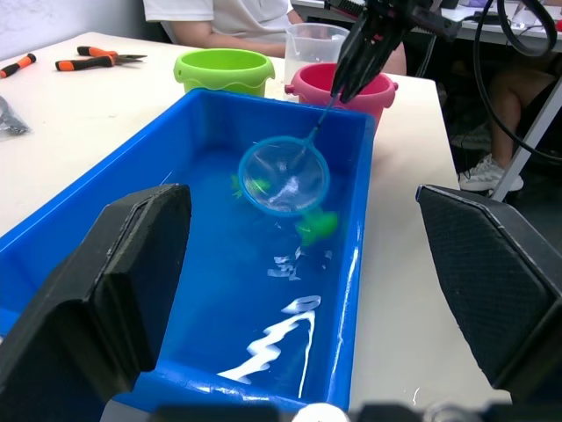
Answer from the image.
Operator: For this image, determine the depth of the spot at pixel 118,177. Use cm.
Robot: 25.5 centimeters
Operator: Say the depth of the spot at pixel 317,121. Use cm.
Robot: 30.6 centimeters
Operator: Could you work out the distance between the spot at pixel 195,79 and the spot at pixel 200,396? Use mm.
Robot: 322 millimeters
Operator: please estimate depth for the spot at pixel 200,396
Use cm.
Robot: 13.0 centimeters
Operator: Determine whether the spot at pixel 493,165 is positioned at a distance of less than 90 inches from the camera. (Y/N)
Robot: Y
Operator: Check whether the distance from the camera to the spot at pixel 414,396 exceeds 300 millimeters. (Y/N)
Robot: N
